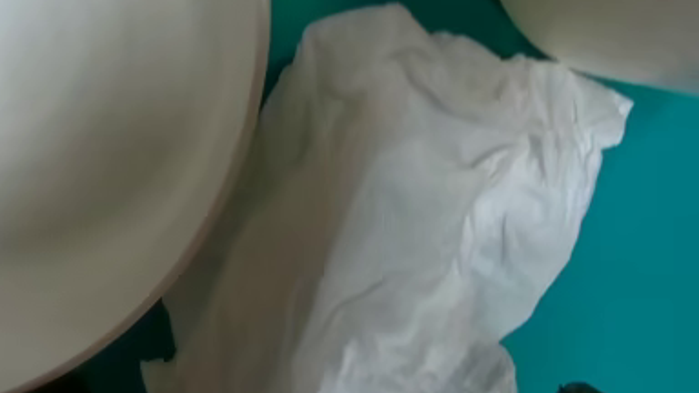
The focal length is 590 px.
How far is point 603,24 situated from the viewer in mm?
82

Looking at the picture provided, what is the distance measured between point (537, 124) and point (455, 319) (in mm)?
38

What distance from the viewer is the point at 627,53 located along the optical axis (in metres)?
0.086

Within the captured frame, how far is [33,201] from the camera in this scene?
0.122 meters

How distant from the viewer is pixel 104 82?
119 millimetres

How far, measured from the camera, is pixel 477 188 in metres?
0.105

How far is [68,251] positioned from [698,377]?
0.477 ft

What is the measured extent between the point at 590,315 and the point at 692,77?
0.075m

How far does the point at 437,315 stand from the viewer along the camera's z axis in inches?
4.24

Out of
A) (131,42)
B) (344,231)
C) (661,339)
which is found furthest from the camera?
(661,339)

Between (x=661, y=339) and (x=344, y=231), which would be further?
(x=661, y=339)

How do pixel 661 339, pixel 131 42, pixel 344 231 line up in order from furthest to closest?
pixel 661 339 > pixel 131 42 > pixel 344 231

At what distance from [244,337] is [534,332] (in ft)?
0.229

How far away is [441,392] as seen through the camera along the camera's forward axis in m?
0.112

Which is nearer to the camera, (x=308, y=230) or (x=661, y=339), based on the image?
(x=308, y=230)

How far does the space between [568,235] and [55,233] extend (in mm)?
104

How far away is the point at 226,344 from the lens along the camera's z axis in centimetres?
10.4

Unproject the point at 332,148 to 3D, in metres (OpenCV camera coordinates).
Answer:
(-0.003, -0.008, 0.099)

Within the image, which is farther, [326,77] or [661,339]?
[661,339]

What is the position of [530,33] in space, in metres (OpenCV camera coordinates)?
(0.035, -0.031, 0.115)

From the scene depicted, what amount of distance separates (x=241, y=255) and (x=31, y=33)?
0.211 ft

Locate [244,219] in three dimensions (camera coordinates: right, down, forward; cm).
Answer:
(-1.9, 0.4, 10.7)

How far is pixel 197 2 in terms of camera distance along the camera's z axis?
113mm
